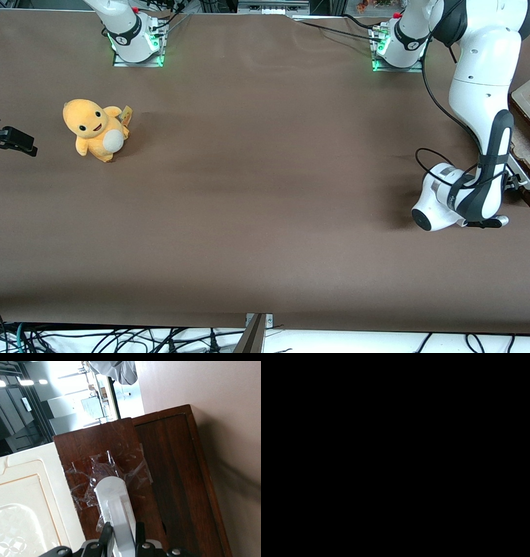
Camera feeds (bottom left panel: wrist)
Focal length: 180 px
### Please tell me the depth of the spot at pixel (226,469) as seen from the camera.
~24.6 centimetres.

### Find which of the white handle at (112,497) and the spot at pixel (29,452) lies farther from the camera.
The spot at pixel (29,452).

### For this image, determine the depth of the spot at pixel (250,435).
~18.8 centimetres.

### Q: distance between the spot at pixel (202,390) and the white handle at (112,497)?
~19.7 centimetres.

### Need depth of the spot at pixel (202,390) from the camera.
~25.0 centimetres.

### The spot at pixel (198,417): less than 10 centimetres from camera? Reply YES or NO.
NO.

